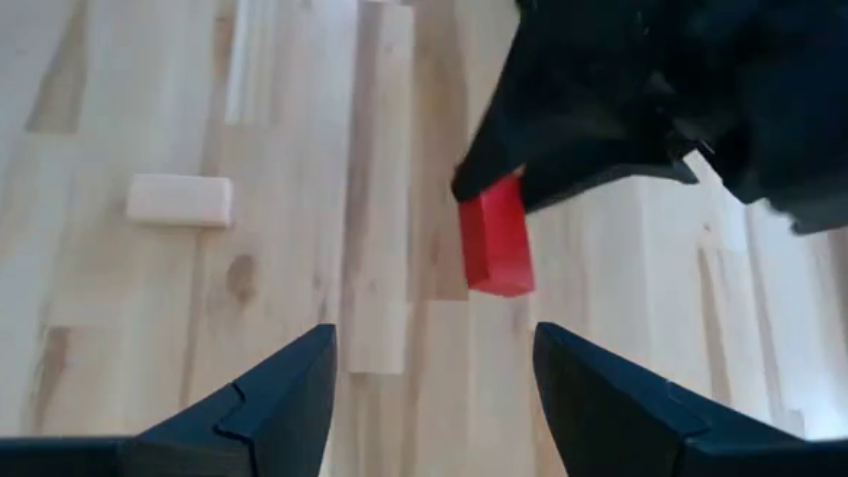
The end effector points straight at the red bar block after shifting 3cm to the right and 0cm up.
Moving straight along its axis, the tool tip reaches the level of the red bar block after 10cm.
